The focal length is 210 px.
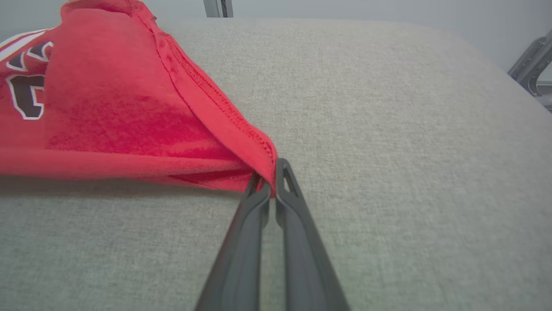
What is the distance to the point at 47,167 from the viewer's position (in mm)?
103

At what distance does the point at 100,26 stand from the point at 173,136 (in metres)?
0.089

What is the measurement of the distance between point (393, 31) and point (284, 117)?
0.233m

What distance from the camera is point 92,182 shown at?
0.129m

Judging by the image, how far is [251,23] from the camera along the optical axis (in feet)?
0.923

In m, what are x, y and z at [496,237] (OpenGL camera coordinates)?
(0.121, -0.046, -0.109)

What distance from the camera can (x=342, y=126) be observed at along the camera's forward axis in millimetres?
155

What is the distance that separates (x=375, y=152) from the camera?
14.1 cm

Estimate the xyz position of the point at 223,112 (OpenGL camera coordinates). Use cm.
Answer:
(-3.1, 2.5, -12.7)

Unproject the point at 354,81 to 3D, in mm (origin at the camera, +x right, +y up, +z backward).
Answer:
(72, 65, -191)

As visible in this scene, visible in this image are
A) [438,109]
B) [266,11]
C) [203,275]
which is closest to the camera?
[203,275]

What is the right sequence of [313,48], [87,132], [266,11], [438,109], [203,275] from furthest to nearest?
1. [266,11]
2. [313,48]
3. [438,109]
4. [87,132]
5. [203,275]

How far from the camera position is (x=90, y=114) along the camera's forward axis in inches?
4.72

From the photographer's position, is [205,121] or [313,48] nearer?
[205,121]

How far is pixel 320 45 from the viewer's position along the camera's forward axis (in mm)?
238

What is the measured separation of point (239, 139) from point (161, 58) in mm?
84

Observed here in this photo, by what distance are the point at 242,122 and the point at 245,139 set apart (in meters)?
0.015

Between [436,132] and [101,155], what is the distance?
21.5 cm

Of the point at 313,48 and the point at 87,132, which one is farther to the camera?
the point at 313,48

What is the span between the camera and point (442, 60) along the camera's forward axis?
0.226 meters

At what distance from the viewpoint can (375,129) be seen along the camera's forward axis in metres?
0.153

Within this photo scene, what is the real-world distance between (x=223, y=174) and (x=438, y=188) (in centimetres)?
12.9
